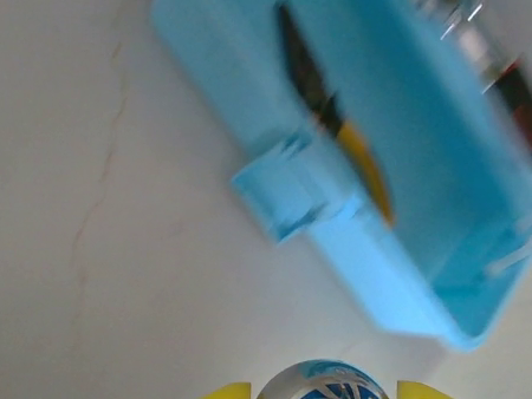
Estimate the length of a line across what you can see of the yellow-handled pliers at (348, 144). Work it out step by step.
Real size ≈ 14.7 cm
Edge pixels: (279, 25), (393, 221)
Size in pixels = √((393 − 279)² + (221 − 25)²) = 227 px
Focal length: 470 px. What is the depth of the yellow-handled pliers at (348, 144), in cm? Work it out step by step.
Distance = focal length × real size ÷ size in pixels = 470 × 14.7 ÷ 227 = 30.4 cm
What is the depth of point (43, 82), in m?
0.22
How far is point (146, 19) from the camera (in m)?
0.26
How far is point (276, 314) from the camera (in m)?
0.28
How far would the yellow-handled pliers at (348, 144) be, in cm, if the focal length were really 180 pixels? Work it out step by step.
Distance = focal length × real size ÷ size in pixels = 180 × 14.7 ÷ 227 = 11.7 cm
